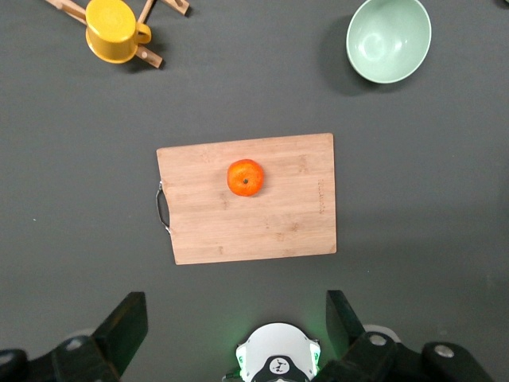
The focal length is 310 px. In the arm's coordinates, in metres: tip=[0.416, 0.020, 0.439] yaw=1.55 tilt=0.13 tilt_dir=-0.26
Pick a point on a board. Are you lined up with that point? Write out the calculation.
Board: at (246, 224)
Going straight down, the gripper lands at: (257, 183)
Offset right in the image: about -0.026 m
Offset up in the image: about -0.092 m
Image right, in the arm's axes = (cos(yaw), sin(yaw)) = (cos(1.55), sin(1.55)) = (0.021, 1.000)
Image up, in the arm's axes = (-sin(yaw), cos(yaw)) = (-1.000, 0.021)
Move = offset right * image right + offset up * image up = -0.026 * (0.021, 1.000) + (-0.092) * (-1.000, 0.021) = (0.091, -0.028) m
New position = tip + move = (0.416, 0.020) + (0.091, -0.028) = (0.507, -0.008) m
Distance to move = sqrt(0.091^2 + (-0.028)^2) = 0.095 m
Lined up (within 0.02 m)? 0.095 >= 0.02, so no
